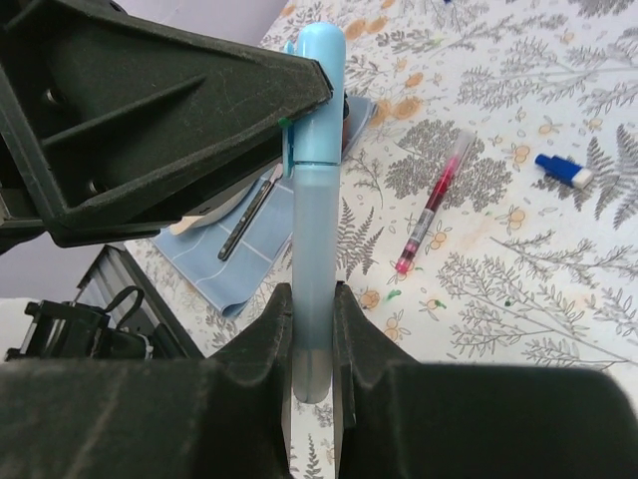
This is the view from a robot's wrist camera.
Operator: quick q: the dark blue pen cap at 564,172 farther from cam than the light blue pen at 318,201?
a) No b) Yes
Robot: b) Yes
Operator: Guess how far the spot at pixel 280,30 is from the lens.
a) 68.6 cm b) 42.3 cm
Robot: a) 68.6 cm
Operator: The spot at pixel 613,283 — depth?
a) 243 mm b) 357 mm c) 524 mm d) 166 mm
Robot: a) 243 mm
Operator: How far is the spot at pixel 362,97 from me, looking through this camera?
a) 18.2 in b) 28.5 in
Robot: a) 18.2 in
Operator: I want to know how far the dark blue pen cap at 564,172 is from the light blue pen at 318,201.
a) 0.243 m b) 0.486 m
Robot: a) 0.243 m
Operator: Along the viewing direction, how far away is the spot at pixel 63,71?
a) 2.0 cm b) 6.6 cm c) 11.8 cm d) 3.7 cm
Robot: c) 11.8 cm
